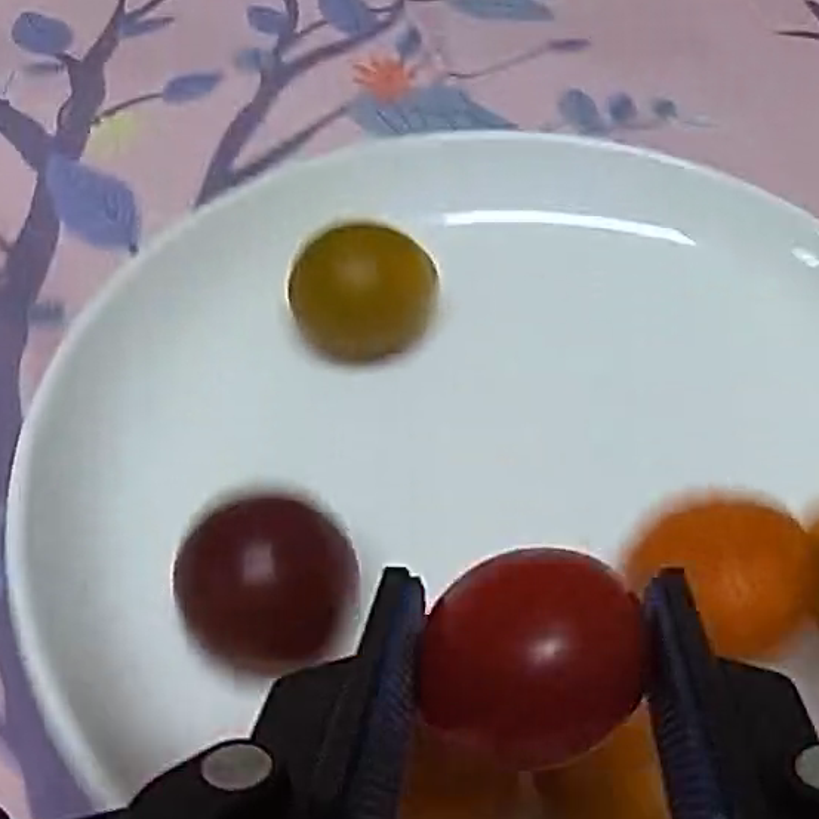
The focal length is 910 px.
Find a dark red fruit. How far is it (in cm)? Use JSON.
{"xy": [265, 578], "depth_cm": 16.9}
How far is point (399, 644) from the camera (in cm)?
10.9
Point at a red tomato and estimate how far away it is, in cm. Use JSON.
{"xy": [532, 655], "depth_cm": 10.7}
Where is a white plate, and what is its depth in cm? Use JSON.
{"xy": [633, 319], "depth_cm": 28.0}
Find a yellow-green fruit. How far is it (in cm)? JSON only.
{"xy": [362, 292], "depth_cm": 23.9}
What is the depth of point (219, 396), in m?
0.237
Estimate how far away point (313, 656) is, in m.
0.175
